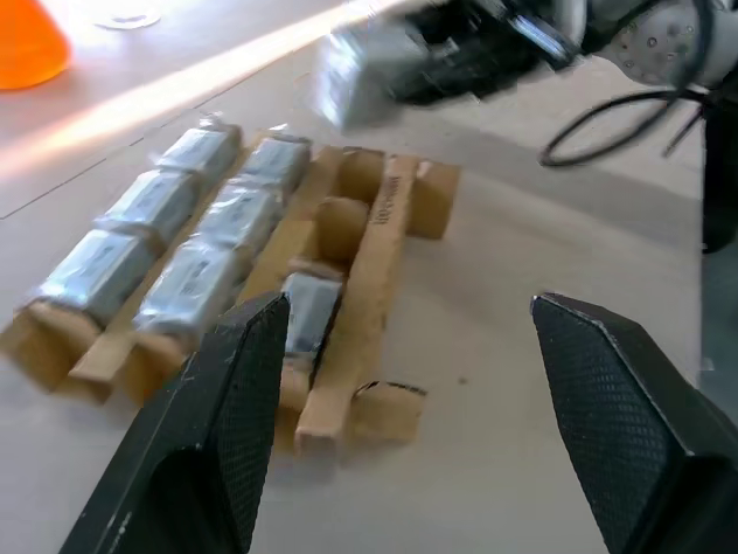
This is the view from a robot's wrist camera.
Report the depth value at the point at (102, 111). Approx. 0.350m.
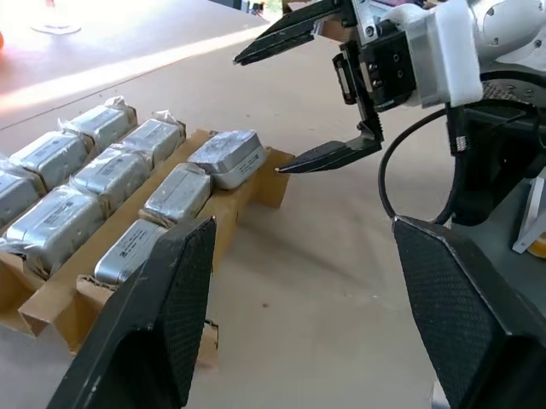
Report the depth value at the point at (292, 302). Approx. 0.206m.
